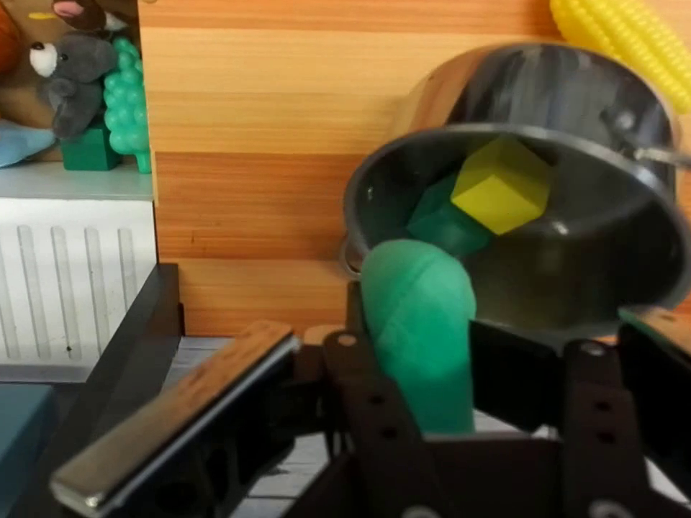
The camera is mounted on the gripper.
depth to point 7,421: 0.237 metres
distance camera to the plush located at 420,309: 0.137 metres
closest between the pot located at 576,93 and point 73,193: The pot located at 576,93
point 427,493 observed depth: 0.072 metres
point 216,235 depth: 0.295 metres
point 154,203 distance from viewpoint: 0.291 metres
